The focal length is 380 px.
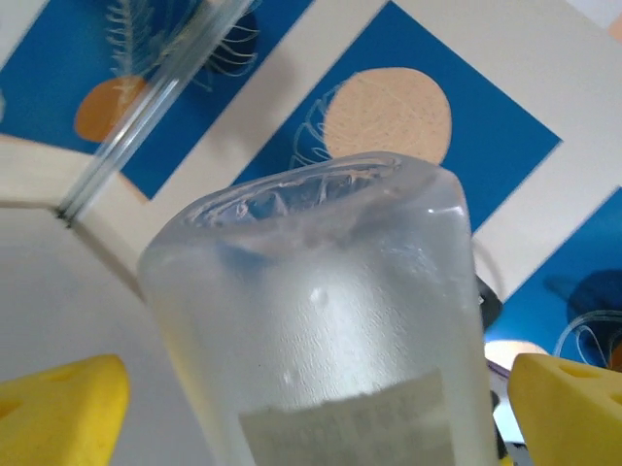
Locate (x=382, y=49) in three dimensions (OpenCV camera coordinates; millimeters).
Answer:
(135, -348, 721)

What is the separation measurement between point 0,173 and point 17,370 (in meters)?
0.36

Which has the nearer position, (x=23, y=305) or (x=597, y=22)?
(x=23, y=305)

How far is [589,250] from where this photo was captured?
2.201 ft

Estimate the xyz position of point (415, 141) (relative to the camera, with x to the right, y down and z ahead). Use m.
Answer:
(0.195, -0.171, 0.717)

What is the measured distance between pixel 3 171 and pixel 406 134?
0.71 m

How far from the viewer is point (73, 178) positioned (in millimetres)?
783

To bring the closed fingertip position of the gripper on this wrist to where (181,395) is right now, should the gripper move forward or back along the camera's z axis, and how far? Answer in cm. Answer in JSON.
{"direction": "forward", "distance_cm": 51.2}

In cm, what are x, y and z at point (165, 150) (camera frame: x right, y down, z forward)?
(-30.4, -17.0, 79.6)

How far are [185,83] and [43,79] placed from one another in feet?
0.87

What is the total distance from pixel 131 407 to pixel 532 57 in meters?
0.86

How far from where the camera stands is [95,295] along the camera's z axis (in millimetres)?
651

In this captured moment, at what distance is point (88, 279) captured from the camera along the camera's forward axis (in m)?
0.67

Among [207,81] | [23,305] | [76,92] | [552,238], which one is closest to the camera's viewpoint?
[23,305]

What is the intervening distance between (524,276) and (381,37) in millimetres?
518

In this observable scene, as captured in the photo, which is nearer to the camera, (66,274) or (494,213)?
(66,274)

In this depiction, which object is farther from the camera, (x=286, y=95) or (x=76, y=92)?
(x=286, y=95)

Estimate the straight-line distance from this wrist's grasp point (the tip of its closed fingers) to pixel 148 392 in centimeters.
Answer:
56.4

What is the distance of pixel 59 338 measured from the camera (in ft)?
1.73

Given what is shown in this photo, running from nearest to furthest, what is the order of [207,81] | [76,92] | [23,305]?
[23,305] < [76,92] < [207,81]

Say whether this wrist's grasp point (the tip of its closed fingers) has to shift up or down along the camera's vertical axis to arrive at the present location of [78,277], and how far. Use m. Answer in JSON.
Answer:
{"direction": "down", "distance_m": 0.043}

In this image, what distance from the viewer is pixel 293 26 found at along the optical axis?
744 millimetres

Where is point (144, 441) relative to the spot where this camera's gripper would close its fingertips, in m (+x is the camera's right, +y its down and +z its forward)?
(-0.218, 0.236, 0.397)

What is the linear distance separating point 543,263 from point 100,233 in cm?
89.2

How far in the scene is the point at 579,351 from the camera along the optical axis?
67.7 centimetres

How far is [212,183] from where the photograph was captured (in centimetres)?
78.3

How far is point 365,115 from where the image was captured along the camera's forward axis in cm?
73.0
